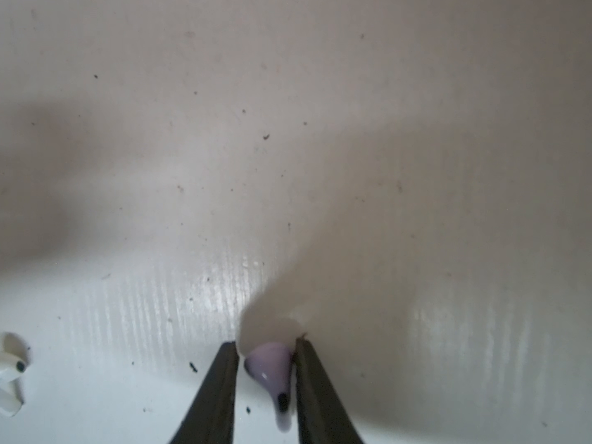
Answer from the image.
camera fixed. does the white earbud at (3, 366) move left or right to get centred horizontally?
Answer: right
Which way across the photo must the lavender earbud at (267, 363) be dragged so that it reaches the white earbud at (3, 366)? Answer right or left.
Answer: left
